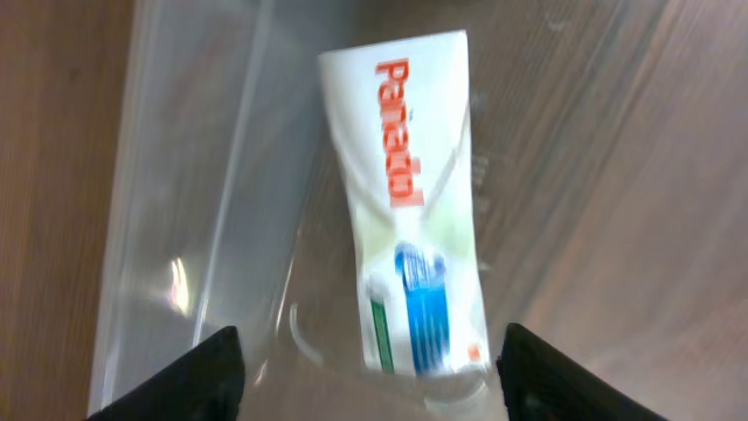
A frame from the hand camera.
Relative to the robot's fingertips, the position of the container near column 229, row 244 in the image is higher.
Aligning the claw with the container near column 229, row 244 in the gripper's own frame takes 7.3 cm left and 2.8 cm down.
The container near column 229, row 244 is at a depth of 19.3 cm.
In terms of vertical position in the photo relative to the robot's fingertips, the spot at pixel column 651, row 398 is further down.
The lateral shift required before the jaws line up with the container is 7.3 cm left.
